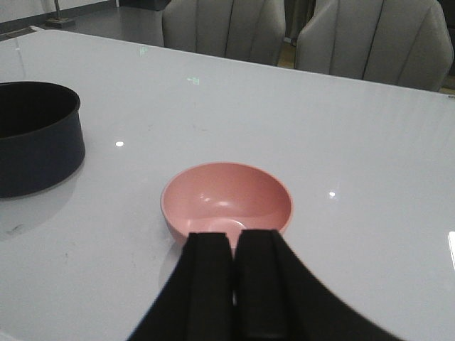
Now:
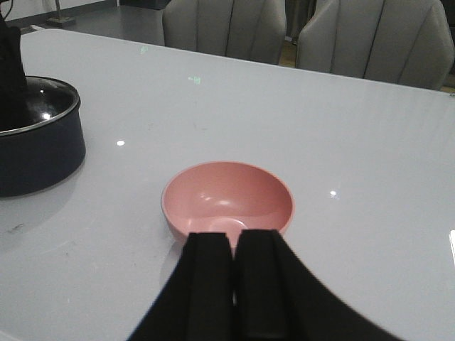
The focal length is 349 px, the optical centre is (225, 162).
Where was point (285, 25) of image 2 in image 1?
[284, 26]
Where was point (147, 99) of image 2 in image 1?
[146, 100]
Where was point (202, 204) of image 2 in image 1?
[201, 205]
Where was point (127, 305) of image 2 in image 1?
[126, 306]
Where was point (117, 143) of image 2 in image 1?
[116, 144]
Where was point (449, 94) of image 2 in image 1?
[448, 96]
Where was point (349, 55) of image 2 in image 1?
[348, 56]
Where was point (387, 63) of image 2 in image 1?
[386, 64]
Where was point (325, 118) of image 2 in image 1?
[324, 119]
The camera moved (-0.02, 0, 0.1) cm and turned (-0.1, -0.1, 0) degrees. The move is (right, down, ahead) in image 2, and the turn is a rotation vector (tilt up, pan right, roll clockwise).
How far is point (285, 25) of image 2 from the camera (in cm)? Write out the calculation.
Match in image 1: (284, 26)
Lens distortion: small
With the camera's turn undone = (284, 26) rotated by (0.1, 0.1, 0) degrees = (285, 25)
Shift in x = 285 - 285 = 0 px, too small to triangulate
Depth by eye: about 121.0 cm
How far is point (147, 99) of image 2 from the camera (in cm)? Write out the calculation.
Match in image 1: (146, 100)
Lens distortion: small
With the camera's turn undone = (146, 100) rotated by (0.1, 0.1, 0) degrees = (147, 99)
Shift in x = 147 - 147 = 0 px, too small to triangulate
Depth by eye: about 67.6 cm
